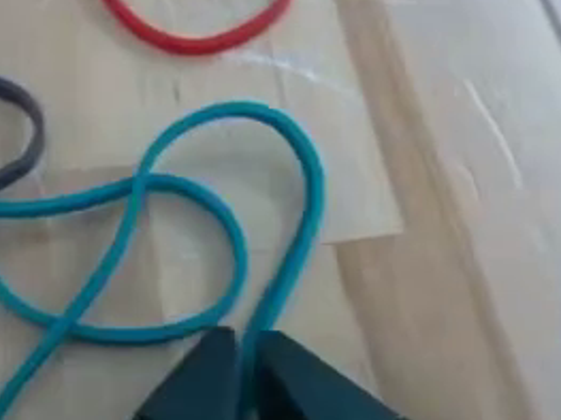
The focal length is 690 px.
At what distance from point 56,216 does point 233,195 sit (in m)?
0.029

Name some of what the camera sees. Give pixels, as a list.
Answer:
- long teal band (137, 190)

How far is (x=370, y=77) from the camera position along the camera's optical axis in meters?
0.131

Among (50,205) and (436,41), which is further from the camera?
(436,41)

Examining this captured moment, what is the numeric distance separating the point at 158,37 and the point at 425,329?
0.229 ft

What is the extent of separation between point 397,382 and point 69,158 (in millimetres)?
64

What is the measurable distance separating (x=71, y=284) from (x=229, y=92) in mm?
45

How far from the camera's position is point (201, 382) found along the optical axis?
0.083 meters

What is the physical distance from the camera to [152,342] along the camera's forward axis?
4.00 inches

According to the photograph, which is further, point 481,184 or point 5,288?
point 481,184

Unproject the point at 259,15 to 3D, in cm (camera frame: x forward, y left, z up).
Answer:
(13.5, 0.5, 3.7)

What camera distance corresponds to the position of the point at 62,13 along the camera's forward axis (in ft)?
0.423

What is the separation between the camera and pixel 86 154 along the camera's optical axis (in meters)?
0.115

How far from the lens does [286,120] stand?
0.401 ft

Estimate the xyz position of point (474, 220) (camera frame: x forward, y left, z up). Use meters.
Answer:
(0.120, -0.032, -0.002)

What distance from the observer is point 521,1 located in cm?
14.5

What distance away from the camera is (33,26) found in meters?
0.127

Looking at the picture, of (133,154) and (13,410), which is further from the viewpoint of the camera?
(133,154)
